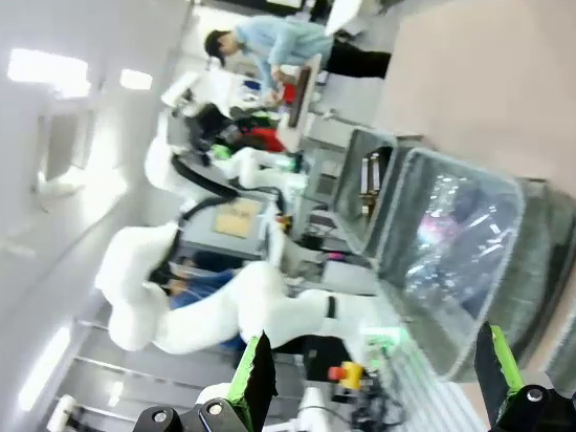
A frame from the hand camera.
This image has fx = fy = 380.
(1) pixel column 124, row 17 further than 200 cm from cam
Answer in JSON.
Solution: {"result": true}
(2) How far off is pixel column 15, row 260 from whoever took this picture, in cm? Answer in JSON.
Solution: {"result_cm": 218.5}
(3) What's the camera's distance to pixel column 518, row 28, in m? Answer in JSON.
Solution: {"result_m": 0.430}
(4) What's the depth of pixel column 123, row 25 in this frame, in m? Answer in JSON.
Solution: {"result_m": 3.128}
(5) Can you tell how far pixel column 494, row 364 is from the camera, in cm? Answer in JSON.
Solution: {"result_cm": 10.0}
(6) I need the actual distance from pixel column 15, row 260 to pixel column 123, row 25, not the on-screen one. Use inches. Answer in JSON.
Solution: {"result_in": 92.3}
